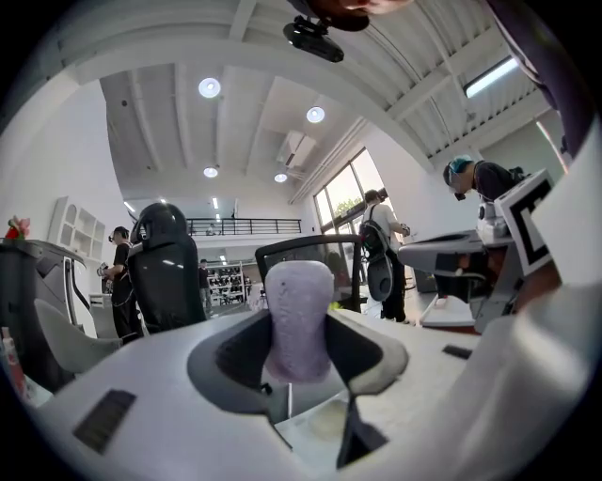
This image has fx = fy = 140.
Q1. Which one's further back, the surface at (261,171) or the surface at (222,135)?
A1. the surface at (261,171)

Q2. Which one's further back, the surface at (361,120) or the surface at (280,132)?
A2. the surface at (280,132)

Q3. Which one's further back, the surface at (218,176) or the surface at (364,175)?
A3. the surface at (218,176)

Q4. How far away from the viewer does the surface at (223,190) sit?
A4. roughly 5.35 m

